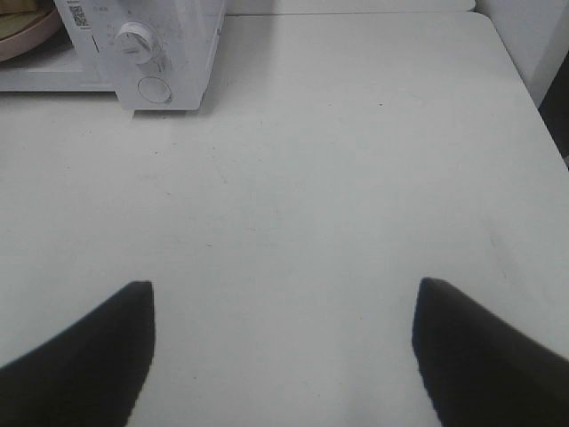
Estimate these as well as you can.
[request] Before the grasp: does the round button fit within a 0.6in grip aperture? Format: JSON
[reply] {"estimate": false}
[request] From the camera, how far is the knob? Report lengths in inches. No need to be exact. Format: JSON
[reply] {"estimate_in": 17}
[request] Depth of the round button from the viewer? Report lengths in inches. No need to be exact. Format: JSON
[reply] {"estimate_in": 20}
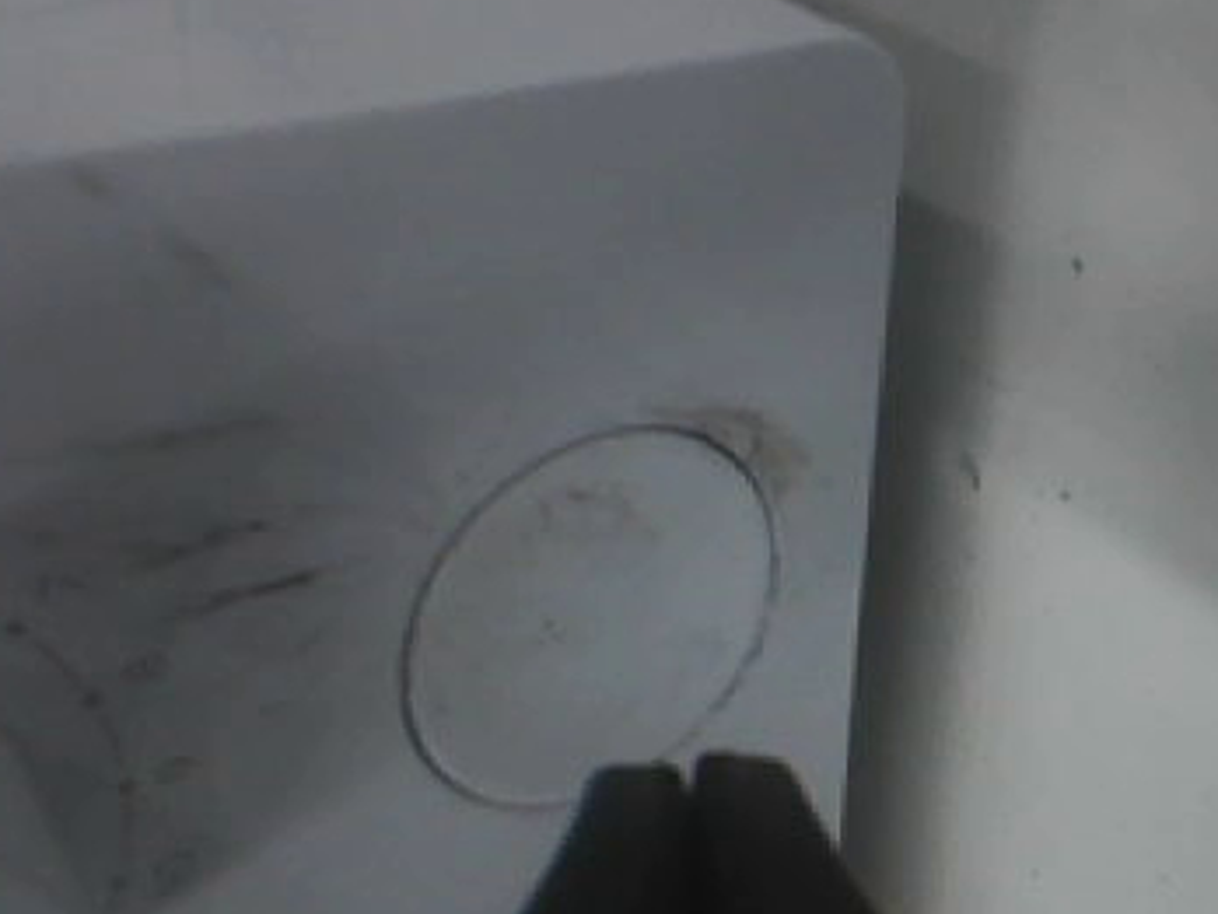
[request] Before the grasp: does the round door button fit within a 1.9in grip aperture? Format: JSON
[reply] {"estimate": true}
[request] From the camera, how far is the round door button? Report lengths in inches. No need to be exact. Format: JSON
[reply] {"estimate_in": 6}
